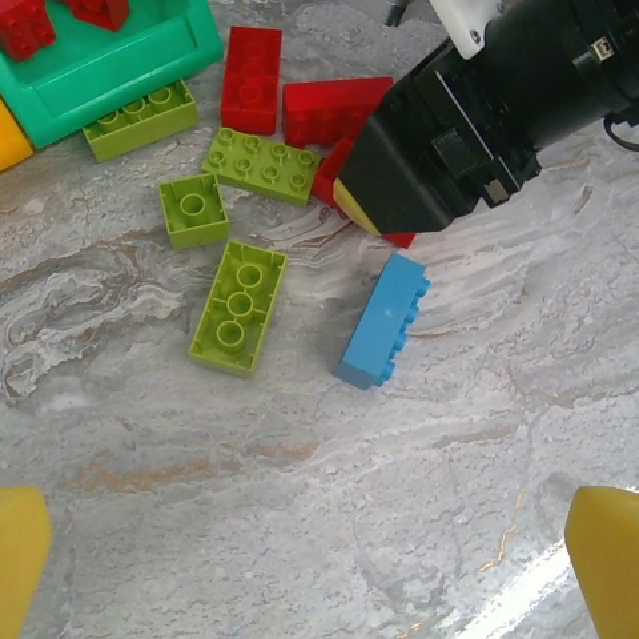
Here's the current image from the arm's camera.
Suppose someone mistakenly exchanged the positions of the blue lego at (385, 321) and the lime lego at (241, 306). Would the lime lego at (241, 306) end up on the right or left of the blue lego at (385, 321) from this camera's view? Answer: Right
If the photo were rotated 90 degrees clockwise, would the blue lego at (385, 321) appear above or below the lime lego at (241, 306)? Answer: Below
